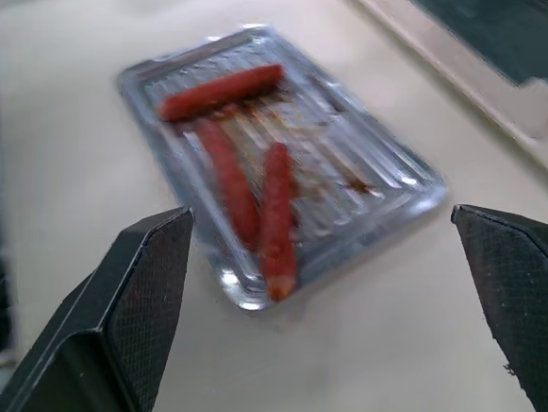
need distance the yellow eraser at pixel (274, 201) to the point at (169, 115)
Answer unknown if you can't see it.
unknown
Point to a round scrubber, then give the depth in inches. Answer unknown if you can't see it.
unknown
Can you tell how much farther the camera is from the point at (365, 37) than from the point at (173, 120)?
approx. 1.9 in
Need depth of the point at (536, 258) from the camera.
approx. 2.7 in
Looking at this photo, what's the depth of the tray at pixel (325, 180)? Answer unknown if you can't see it.
approx. 9.2 in
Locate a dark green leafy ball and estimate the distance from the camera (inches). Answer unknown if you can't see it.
unknown
